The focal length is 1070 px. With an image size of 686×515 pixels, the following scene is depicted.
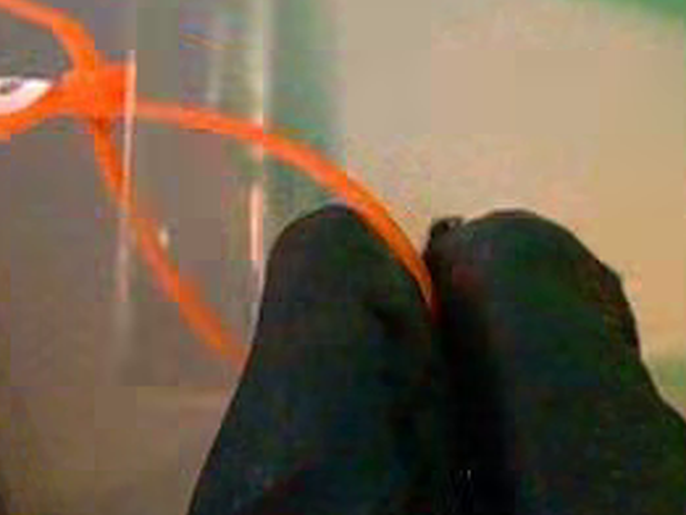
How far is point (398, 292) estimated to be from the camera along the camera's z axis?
7.8 cm

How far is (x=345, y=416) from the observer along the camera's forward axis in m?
0.07

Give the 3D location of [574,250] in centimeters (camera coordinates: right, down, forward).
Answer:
(1.9, -0.1, 8.6)

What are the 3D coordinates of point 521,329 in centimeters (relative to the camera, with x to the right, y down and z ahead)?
(1.2, 0.5, 7.5)

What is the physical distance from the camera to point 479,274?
0.08 meters

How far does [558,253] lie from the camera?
84 millimetres

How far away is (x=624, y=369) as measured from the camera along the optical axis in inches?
2.84

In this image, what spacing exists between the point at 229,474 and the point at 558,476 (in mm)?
20

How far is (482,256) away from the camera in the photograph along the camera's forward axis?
8.5cm

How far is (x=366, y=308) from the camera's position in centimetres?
7.4

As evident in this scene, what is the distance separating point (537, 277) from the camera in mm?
80

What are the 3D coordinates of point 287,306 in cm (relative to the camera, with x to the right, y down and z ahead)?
(-0.4, 0.3, 7.7)

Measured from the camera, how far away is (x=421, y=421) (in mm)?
68
